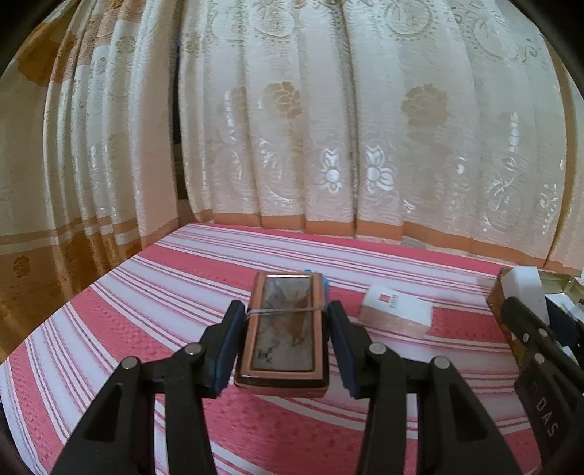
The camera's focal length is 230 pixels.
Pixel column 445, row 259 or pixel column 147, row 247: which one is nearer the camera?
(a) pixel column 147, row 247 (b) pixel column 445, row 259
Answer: b
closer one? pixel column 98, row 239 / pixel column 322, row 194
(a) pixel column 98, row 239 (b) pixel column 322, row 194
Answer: b
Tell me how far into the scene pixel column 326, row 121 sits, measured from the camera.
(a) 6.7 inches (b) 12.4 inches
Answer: b
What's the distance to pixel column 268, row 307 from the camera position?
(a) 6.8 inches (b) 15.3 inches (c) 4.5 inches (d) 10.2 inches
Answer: c
